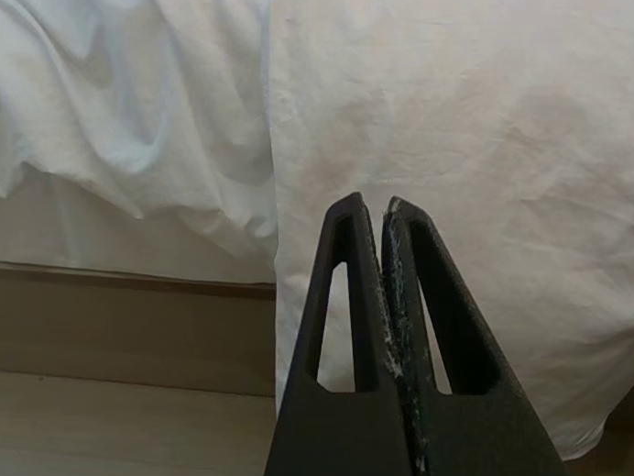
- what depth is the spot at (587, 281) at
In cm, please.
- From the look of it, the spot at (587, 281) is 41.5 cm from the camera.
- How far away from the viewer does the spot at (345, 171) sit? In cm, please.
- The spot at (345, 171) is at a depth of 41.5 cm.
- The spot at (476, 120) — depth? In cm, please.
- Seen from the camera, the spot at (476, 120) lies at a depth of 40.0 cm.
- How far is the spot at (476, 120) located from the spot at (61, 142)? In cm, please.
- The direct distance between the spot at (476, 120) and the spot at (61, 142) works out to 33.8 cm.
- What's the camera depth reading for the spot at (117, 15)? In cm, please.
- The spot at (117, 15) sits 46.8 cm from the camera.
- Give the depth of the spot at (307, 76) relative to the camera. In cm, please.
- In this image, the depth of the spot at (307, 76) is roughly 41.5 cm.
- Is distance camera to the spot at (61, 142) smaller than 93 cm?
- Yes.
